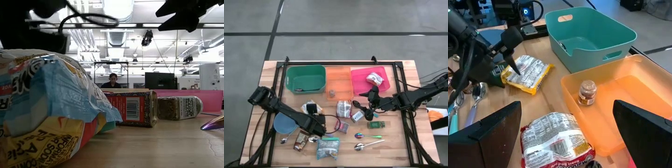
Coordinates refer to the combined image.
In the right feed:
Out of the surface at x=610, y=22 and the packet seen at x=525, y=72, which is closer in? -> packet seen at x=525, y=72
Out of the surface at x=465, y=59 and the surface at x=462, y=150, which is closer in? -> surface at x=462, y=150
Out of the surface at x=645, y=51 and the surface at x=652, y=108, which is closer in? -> surface at x=652, y=108
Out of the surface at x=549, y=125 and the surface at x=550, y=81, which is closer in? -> surface at x=549, y=125
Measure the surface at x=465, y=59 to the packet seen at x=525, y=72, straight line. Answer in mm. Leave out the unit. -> 160
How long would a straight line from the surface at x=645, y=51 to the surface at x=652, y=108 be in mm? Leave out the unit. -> 2028
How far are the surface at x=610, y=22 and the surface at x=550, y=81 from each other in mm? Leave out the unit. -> 271
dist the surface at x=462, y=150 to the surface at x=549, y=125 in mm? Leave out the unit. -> 253
